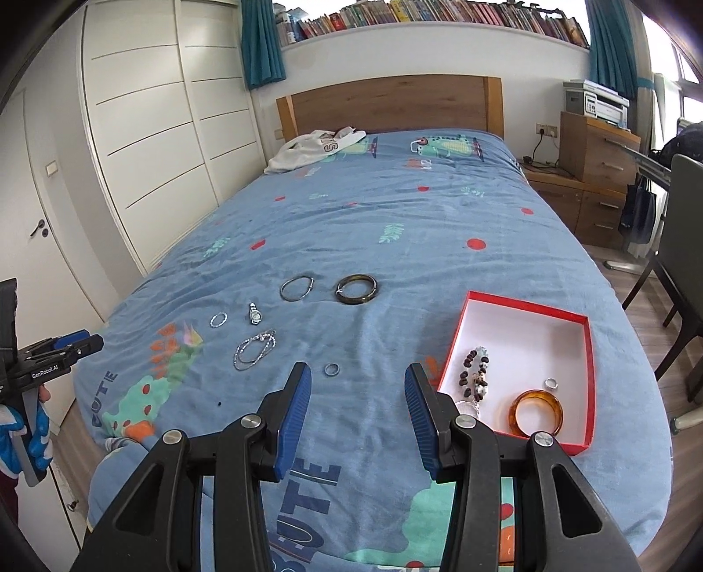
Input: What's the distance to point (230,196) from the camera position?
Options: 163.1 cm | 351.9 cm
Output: 163.1 cm
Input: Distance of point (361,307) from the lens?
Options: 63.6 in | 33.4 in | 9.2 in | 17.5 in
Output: 17.5 in
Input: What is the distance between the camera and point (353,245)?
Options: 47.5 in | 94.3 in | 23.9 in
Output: 23.9 in
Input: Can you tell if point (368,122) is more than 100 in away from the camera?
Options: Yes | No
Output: No
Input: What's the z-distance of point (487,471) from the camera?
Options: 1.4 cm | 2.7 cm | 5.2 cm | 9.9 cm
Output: 5.2 cm
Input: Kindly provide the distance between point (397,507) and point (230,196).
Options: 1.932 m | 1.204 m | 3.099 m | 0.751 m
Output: 1.932 m
